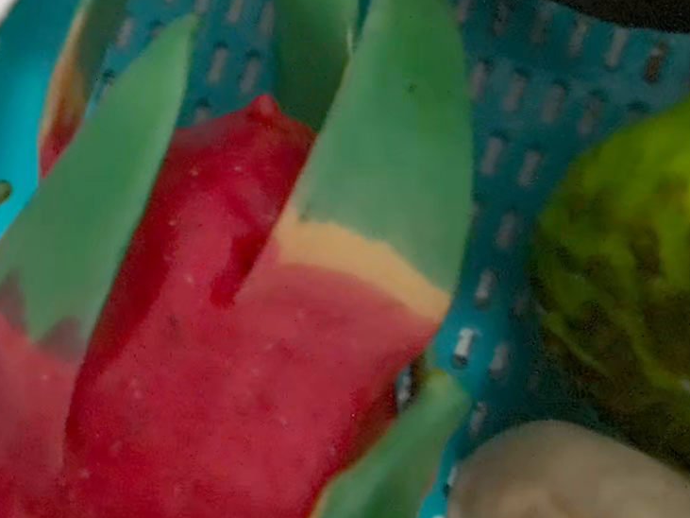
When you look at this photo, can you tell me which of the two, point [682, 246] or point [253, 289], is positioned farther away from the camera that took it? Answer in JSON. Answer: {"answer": "point [682, 246]"}
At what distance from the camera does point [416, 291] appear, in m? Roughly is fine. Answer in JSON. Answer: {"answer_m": 0.10}
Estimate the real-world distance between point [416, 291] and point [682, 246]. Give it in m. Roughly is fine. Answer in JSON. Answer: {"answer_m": 0.06}
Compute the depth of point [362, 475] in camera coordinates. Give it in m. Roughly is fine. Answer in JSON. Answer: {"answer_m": 0.09}
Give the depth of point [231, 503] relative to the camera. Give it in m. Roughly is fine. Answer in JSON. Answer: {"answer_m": 0.09}
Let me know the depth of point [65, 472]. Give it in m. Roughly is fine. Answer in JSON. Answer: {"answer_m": 0.08}
